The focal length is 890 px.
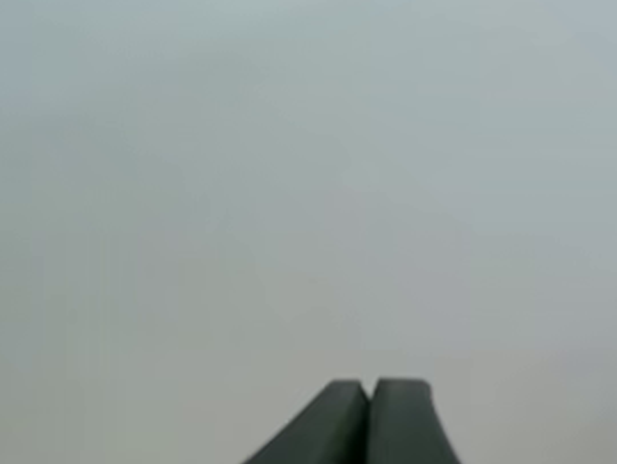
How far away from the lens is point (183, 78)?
47.5 cm

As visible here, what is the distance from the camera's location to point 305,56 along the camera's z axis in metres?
0.469

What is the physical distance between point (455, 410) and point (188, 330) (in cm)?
16.5

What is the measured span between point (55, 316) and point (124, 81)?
0.139m

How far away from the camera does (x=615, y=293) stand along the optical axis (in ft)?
1.678

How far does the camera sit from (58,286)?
51.6 centimetres

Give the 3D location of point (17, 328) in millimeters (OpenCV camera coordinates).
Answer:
(-156, 51, 525)

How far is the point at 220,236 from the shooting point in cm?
50.4

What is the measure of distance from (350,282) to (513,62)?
0.154m

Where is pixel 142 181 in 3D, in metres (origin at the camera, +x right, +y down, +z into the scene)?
(-0.085, -0.027, 0.494)

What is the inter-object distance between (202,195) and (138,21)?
97 mm

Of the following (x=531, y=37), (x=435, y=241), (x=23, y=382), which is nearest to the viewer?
(x=531, y=37)

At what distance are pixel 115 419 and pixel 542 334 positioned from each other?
253mm

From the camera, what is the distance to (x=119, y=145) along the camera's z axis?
488mm

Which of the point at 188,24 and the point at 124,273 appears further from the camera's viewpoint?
the point at 124,273

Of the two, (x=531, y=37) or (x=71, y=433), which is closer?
(x=531, y=37)

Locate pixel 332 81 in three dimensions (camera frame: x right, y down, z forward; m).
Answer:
(0.014, -0.080, 0.473)

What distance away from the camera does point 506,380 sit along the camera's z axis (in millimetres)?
532

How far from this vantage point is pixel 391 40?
46.5cm

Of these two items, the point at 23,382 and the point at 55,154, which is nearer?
the point at 55,154

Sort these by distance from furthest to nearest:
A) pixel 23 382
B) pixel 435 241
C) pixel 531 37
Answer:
pixel 23 382
pixel 435 241
pixel 531 37

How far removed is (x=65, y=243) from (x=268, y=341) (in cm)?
12.2

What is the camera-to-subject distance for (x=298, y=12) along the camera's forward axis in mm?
462
